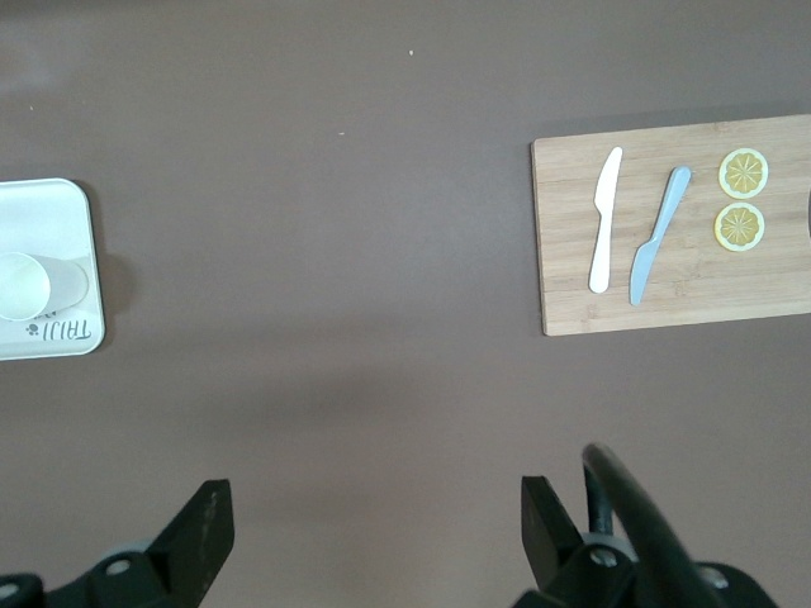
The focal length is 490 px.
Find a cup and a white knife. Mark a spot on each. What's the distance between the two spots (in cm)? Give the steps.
Cup: pixel (38, 284), depth ≈ 55.5 cm
White knife: pixel (606, 184), depth ≈ 58.0 cm
Gap across the image ≈ 66.9 cm
Depth gap = 58.0 − 55.5 = 2.5 cm
Total distance = √(gap across the image² + depth gap²) = √(66.9² + 2.5²) = 66.9 cm
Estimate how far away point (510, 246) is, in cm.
60.5
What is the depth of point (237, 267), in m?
0.612
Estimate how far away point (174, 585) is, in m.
0.113
